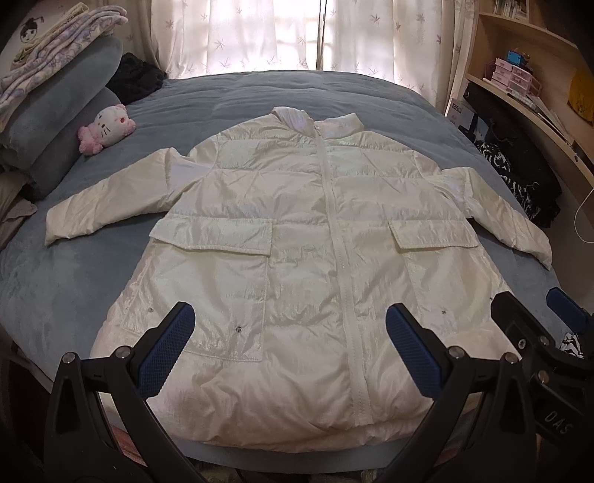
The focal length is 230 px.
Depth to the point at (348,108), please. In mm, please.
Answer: 825 mm
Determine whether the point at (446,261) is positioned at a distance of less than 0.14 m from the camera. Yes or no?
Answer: no
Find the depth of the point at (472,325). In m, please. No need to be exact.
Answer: 0.26 m
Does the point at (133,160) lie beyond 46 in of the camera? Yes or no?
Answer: no
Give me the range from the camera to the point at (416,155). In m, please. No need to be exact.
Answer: 0.55 m
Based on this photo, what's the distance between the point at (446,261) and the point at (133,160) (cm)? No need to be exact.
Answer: 83 cm
